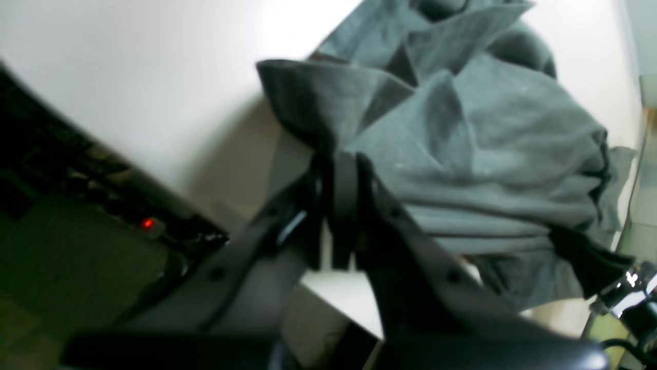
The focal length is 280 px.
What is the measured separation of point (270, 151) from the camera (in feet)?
0.500

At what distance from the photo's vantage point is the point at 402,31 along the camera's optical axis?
18.4 cm

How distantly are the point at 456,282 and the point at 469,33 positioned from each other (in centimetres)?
21.9

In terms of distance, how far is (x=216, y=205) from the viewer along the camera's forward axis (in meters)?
0.140

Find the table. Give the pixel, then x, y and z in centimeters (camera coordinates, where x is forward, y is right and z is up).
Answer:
[128, 76], at (11.6, -8.7, 4.7)

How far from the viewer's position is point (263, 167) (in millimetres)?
151

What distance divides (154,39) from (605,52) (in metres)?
0.582

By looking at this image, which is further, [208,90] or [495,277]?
[495,277]

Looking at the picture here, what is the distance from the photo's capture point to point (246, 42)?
141 millimetres

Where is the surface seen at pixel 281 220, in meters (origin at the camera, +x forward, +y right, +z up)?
(0.083, -0.016, -0.010)

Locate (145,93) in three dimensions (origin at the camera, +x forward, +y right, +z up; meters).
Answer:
(0.120, -0.082, 0.041)

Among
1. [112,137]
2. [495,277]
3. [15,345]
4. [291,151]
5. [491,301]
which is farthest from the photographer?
[15,345]

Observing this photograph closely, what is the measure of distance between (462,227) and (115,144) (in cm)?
23.0

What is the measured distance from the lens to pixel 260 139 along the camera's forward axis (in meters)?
0.149

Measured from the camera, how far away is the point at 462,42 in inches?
8.30

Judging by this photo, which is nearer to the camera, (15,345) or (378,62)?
(378,62)

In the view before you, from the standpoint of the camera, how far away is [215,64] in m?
0.134
